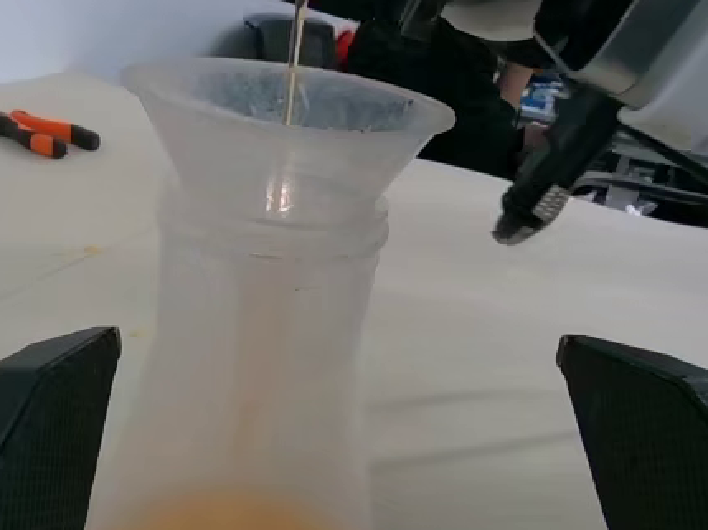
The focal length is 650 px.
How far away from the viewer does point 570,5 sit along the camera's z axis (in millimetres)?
124

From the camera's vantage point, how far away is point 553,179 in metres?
0.153

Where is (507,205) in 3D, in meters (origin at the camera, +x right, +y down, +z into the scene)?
(0.037, -0.014, 0.163)

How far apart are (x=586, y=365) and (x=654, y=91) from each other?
0.048 meters

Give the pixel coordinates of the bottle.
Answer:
(248, 458)

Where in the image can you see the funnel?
(287, 121)

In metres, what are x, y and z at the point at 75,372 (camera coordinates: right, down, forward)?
(-0.034, 0.013, 0.077)

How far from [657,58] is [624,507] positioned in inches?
2.80

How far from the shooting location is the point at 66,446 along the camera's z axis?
72 millimetres

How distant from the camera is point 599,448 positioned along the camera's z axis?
9.1 cm

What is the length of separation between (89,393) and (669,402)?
7.1 centimetres

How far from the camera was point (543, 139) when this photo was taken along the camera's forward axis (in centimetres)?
15.7

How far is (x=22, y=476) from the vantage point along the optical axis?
0.198 ft

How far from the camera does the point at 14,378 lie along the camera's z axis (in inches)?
2.68

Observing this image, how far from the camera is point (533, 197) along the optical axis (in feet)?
0.516
